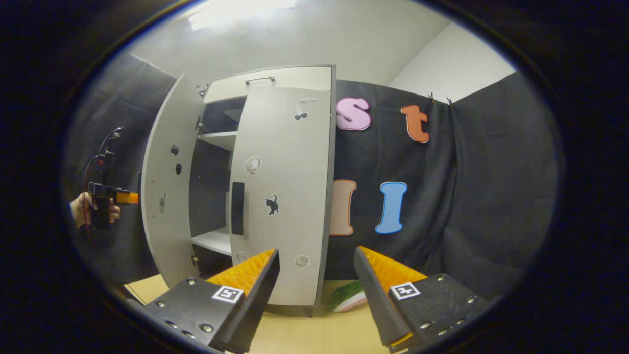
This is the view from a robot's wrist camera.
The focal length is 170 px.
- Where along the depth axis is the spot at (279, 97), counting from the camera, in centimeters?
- The camera is 44.4 cm from the spot at (279, 97).
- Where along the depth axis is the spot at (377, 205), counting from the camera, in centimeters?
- The camera is 82.9 cm from the spot at (377, 205).
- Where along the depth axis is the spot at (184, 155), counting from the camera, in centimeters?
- The camera is 44.1 cm from the spot at (184, 155).
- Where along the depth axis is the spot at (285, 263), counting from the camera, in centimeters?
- The camera is 41.6 cm from the spot at (285, 263).
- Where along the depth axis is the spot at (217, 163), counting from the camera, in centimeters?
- The camera is 66.4 cm from the spot at (217, 163).
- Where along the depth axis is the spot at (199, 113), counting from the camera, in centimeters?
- The camera is 47.6 cm from the spot at (199, 113).
